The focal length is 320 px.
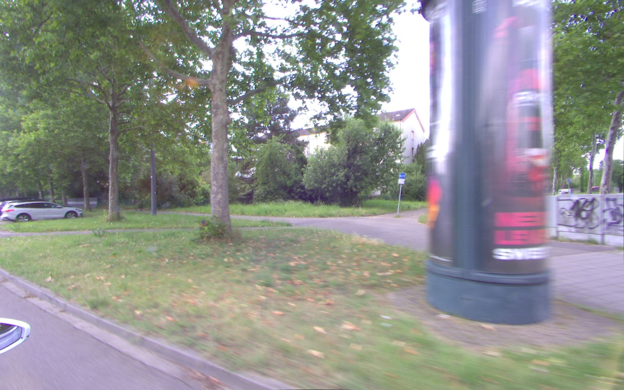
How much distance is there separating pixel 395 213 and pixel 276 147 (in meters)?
14.7

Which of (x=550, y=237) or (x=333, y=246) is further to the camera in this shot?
(x=333, y=246)

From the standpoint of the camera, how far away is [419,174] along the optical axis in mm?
44452

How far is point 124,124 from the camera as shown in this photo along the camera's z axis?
59.5ft

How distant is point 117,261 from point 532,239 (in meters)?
7.44

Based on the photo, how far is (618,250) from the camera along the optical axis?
8.41 metres

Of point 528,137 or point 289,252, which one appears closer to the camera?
point 528,137

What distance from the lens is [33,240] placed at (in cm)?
1025

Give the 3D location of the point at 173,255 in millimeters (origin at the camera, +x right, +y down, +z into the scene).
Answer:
(-3234, 1213, 7428)

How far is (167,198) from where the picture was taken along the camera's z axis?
34.7m

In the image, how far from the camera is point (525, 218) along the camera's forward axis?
3.67 meters

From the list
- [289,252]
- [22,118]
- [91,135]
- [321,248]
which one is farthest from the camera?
[22,118]

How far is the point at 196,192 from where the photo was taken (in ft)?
129

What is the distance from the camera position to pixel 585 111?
11986 mm

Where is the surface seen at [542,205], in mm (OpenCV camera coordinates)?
(2701, 47, 3741)

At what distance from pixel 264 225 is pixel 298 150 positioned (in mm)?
19820

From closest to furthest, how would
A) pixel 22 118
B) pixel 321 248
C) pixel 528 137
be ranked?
pixel 528 137, pixel 321 248, pixel 22 118

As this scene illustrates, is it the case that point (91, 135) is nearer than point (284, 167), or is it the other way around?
point (91, 135)

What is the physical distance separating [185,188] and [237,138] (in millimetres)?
21891

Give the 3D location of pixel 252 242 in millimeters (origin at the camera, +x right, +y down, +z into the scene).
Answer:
(-1750, 1166, 9249)

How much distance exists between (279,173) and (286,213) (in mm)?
13176

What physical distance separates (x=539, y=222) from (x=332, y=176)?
78.9 ft

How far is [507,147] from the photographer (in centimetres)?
366
